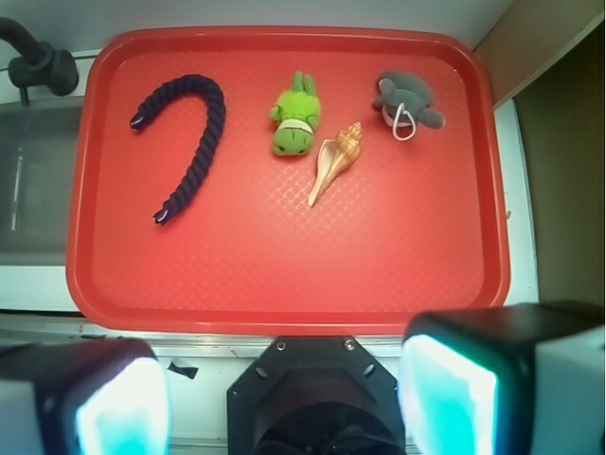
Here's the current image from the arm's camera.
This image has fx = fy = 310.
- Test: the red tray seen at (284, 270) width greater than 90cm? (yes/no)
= no
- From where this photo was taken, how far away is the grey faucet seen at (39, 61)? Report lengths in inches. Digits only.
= 11.4
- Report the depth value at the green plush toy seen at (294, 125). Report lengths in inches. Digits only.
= 11.7
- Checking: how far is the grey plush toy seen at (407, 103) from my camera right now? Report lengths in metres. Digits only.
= 0.290
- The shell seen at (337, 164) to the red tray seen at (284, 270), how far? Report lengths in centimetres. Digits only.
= 11.5
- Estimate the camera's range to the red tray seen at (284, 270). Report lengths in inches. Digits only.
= 11.9
